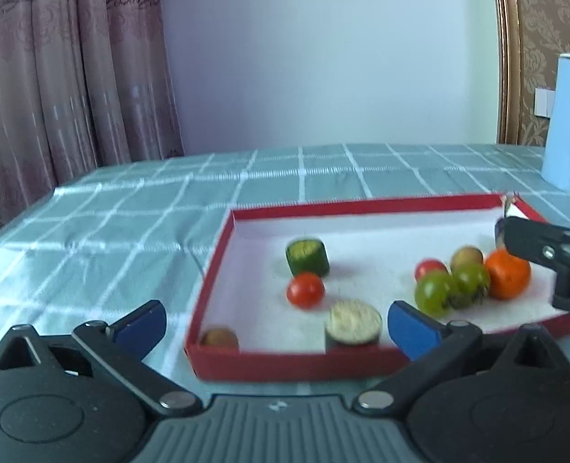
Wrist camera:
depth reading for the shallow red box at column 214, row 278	0.26 m
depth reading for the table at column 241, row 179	0.51 m
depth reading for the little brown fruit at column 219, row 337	0.20 m
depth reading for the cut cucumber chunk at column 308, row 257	0.26 m
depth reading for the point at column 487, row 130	0.98 m
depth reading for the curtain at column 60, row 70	0.69 m
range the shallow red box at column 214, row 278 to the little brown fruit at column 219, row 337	0.06 m
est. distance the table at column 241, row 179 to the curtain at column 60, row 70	0.68 m
